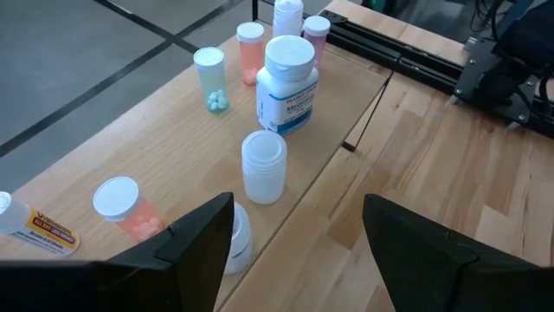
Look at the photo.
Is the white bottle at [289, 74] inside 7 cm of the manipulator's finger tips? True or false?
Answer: false
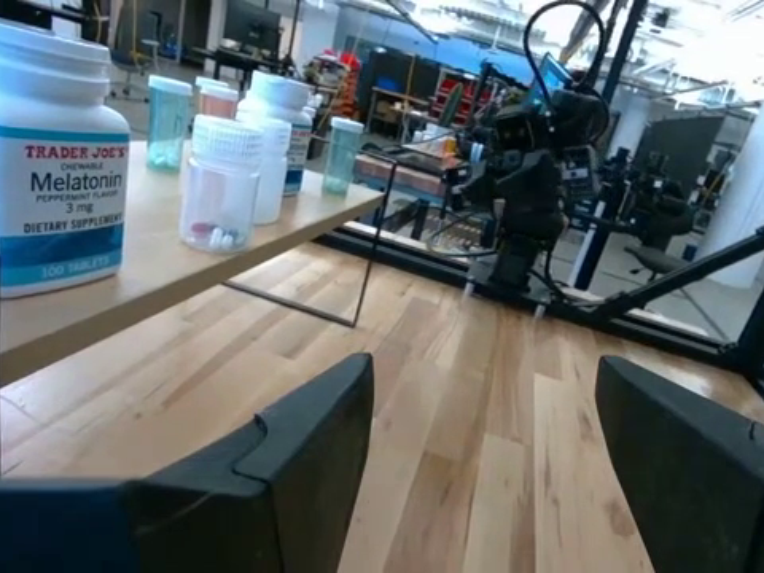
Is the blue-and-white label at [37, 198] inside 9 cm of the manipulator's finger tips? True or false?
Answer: false
